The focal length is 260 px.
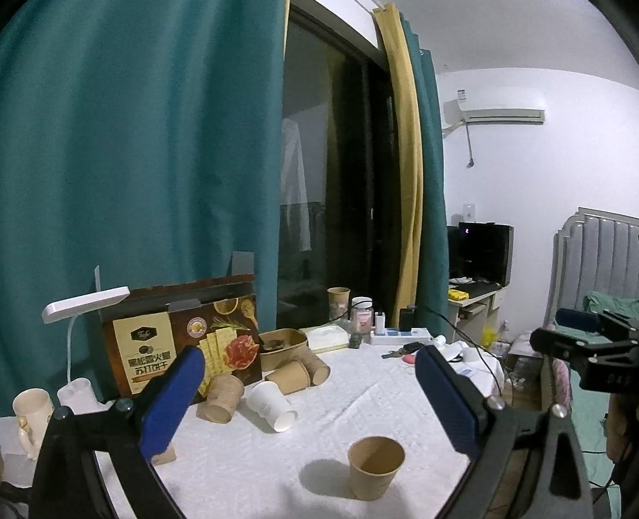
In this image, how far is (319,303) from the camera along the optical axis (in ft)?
5.096

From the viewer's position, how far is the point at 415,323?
1270 mm

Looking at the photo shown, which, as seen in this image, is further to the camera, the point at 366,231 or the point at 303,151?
the point at 303,151

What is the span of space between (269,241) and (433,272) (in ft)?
2.908

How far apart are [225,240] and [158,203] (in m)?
0.189

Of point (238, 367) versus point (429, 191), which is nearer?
point (238, 367)

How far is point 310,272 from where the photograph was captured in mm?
1597

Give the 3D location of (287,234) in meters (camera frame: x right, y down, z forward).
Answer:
(-0.192, -0.152, 1.559)

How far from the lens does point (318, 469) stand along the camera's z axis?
0.306 metres

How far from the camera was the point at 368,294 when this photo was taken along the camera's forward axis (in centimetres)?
136.0

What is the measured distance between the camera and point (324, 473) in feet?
0.978

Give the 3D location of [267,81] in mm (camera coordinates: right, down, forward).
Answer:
(-122, -442, 529)

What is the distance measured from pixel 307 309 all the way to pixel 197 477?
1.304 meters

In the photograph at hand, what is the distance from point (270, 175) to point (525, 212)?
2.067 meters

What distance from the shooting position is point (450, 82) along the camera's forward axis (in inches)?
71.09

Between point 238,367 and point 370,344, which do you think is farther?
point 370,344

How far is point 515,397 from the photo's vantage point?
1.297 m

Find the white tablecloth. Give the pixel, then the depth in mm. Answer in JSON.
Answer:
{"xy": [244, 477], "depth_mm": 278}
